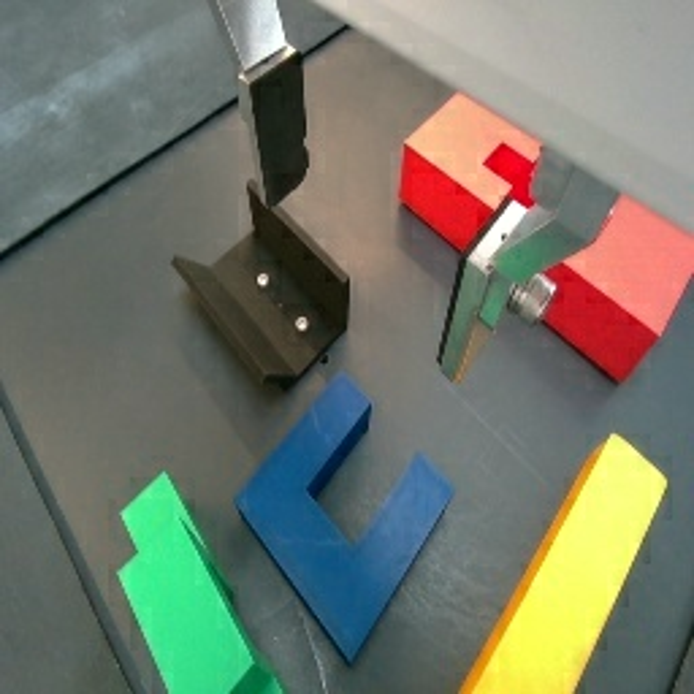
> Does this frame include the fixture? Return a boolean.
true
> how far is it the green block near (177, 584) to point (164, 660)
In centimetres, please. (Use 'N/A' if it's out of view.)
2.1
> Which of point (226, 421) and point (201, 120) is the camera farther from?
point (201, 120)
> Estimate depth: point (296, 177). In centimetres, please.
18.3
